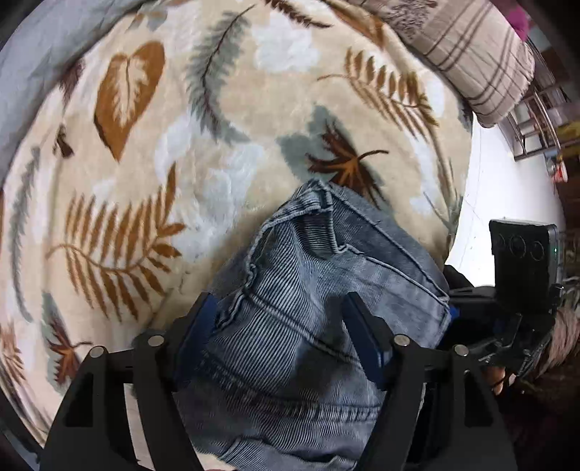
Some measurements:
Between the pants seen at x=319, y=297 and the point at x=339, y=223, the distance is 0.05 m.
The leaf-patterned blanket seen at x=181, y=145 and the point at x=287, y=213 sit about 0.12 m from each other.
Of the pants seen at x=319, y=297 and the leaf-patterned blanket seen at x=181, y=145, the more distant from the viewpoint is the leaf-patterned blanket.
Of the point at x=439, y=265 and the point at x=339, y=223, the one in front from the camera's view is the point at x=339, y=223.
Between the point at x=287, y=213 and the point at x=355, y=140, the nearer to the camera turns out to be the point at x=287, y=213.
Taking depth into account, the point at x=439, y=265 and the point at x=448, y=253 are 0.03 m apart.
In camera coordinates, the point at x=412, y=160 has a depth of 0.20 m.
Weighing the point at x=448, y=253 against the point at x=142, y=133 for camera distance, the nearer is the point at x=142, y=133.
